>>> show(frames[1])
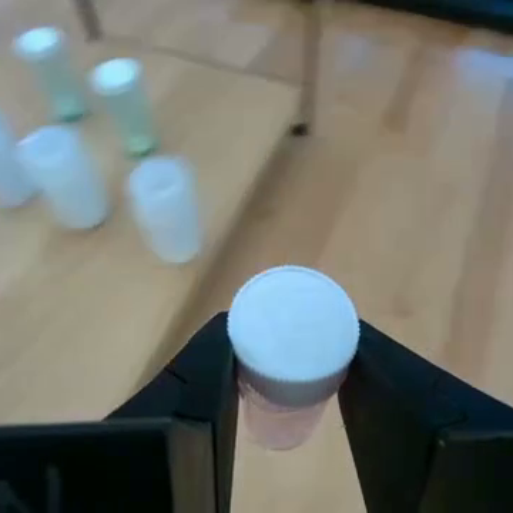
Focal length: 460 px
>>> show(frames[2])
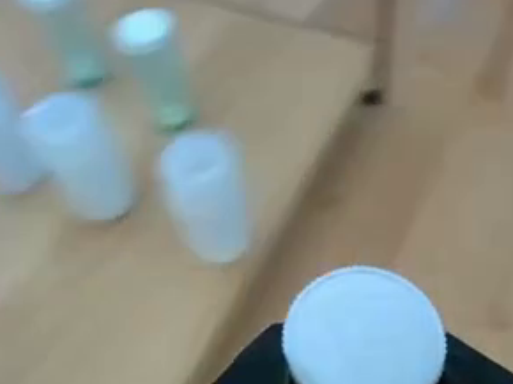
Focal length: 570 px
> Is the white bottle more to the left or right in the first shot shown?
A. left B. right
A.
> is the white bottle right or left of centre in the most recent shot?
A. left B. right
A.
